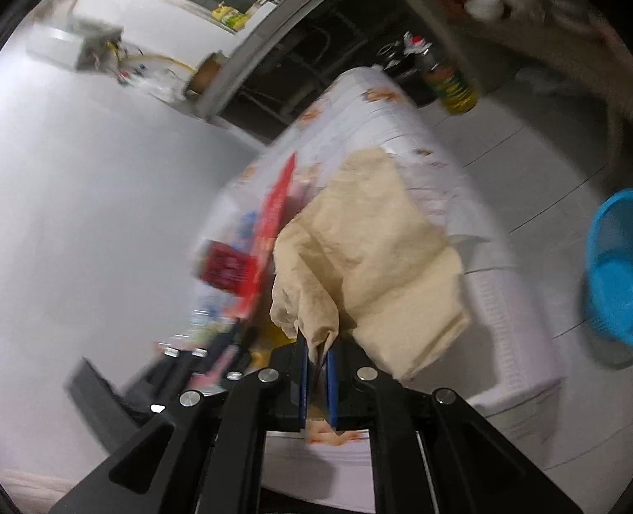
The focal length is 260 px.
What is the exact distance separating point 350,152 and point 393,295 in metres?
0.262

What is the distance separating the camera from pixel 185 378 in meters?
0.170

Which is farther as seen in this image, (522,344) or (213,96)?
(213,96)

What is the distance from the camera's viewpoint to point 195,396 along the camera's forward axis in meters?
0.064

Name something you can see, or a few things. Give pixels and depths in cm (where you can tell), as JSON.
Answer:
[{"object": "crumpled beige paper", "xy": [371, 255], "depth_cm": 12.4}, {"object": "blue trash basket", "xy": [618, 267]}, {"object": "oil bottle", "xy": [453, 87], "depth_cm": 69.3}]

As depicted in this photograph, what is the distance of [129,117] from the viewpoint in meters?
0.669

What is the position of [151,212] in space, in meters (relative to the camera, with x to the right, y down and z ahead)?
(-0.477, -0.133, 0.618)

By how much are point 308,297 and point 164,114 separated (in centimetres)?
115.3

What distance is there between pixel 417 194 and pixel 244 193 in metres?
0.541

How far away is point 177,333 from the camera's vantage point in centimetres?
52.8

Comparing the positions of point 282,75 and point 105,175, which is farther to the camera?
point 282,75

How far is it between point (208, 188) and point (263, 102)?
34.14 inches

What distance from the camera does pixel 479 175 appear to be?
65.5 centimetres

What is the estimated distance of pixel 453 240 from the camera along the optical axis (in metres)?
0.169

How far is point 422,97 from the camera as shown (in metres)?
0.928

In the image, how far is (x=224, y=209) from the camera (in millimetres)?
719

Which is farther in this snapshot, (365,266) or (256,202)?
(256,202)

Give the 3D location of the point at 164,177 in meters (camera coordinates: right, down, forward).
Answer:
(-0.500, -0.266, 0.702)
